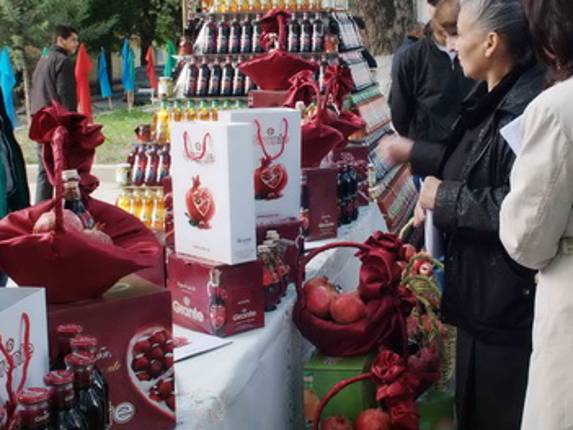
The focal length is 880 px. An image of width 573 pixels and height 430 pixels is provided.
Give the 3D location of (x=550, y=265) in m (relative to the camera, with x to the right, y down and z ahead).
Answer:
(0.65, 0.12, 2.14)

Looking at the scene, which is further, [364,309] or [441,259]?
[441,259]

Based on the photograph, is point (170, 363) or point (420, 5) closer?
point (170, 363)

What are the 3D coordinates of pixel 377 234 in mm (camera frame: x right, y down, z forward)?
(328, 68, 3140)

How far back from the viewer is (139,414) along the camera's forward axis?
190 cm

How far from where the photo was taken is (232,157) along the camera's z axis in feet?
7.79

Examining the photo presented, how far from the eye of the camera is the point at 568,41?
2014 mm

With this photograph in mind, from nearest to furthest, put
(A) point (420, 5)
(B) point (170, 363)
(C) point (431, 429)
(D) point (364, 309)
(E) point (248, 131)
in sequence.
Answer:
(B) point (170, 363) < (E) point (248, 131) < (D) point (364, 309) < (C) point (431, 429) < (A) point (420, 5)

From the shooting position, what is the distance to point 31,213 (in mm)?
1956

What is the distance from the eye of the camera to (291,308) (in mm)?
2912

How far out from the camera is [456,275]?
2.80 m

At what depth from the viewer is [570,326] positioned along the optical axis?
2075 millimetres

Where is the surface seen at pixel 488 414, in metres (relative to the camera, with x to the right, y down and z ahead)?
(0.65, 0.64, 2.86)

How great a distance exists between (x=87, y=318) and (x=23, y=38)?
72.9ft

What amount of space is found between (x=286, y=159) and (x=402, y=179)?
301 centimetres

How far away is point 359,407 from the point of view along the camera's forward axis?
2.88 metres

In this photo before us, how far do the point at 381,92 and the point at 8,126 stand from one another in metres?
3.44

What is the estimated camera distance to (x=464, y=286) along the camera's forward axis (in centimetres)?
279

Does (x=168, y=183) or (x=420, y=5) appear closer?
(x=168, y=183)

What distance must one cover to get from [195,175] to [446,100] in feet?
8.86

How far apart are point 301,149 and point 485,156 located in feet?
3.01

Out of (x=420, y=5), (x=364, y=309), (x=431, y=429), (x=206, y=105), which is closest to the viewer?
(x=364, y=309)

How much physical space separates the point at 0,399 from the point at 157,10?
2684 cm
